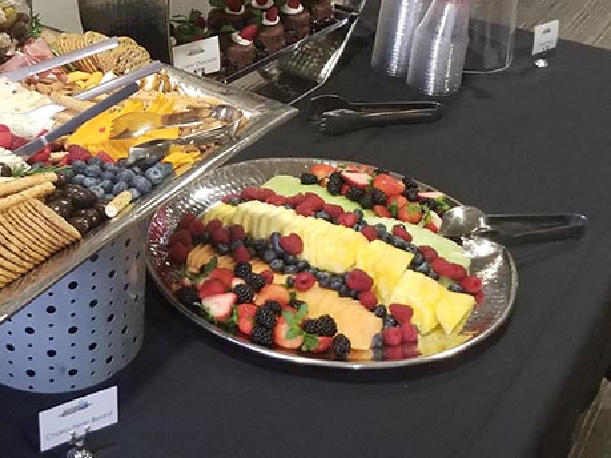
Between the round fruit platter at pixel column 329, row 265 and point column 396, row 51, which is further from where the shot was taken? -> Point column 396, row 51.
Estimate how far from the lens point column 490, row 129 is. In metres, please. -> 2.050 m.
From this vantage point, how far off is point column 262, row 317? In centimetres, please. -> 152.6 cm.
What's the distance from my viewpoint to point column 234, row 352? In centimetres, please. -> 153.5 cm.
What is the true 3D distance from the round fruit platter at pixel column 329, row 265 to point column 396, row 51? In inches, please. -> 28.3 in.
